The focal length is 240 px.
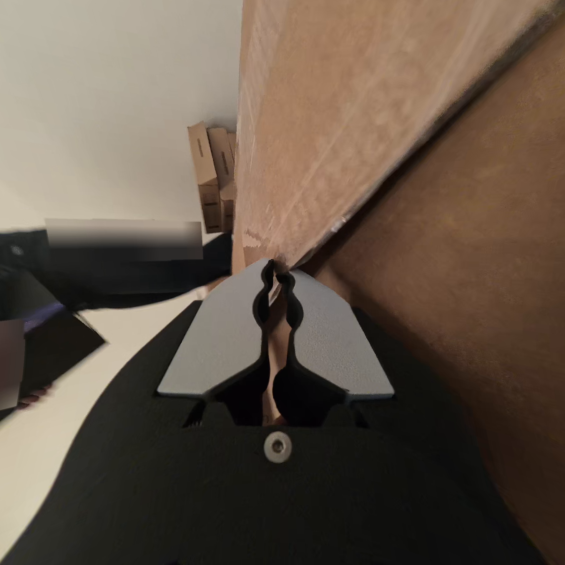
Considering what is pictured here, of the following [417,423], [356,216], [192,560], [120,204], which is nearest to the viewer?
[192,560]

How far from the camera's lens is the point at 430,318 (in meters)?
0.079

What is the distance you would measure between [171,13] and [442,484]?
1154mm

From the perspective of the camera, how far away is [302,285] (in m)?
0.105

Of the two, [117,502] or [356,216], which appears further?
[356,216]

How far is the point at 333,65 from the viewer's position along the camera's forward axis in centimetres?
10.0

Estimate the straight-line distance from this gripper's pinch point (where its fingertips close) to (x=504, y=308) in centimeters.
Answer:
10.3

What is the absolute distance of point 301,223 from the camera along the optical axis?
136mm

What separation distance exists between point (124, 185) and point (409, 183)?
149.1cm

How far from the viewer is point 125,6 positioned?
2.255 ft

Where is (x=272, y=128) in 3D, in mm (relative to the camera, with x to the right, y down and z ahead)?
(-7, -107, 164)

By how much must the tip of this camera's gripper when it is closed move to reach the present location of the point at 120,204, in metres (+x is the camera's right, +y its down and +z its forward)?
(-0.891, -0.423, 1.167)

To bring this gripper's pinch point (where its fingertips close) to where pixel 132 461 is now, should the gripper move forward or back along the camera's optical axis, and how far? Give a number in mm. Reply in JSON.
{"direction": "back", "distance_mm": 97}

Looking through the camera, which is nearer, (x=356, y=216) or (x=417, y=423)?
(x=417, y=423)

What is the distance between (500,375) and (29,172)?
5.252ft

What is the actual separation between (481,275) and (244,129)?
0.238m

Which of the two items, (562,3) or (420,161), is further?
(420,161)

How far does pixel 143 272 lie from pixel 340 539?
2.262 ft

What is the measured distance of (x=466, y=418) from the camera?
0.234ft

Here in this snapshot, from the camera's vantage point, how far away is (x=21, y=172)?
102.6cm

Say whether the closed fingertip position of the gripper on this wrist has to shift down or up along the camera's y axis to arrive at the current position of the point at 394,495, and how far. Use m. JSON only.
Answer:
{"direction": "down", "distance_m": 0.048}

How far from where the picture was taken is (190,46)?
0.801m

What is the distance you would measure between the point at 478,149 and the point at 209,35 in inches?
43.79

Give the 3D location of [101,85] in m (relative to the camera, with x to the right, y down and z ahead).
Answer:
(-0.638, -0.692, 0.834)

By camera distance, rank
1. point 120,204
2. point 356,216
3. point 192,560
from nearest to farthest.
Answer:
point 192,560 → point 356,216 → point 120,204

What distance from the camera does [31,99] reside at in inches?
32.32

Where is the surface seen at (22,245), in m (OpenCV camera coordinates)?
(-0.550, -0.078, 0.501)
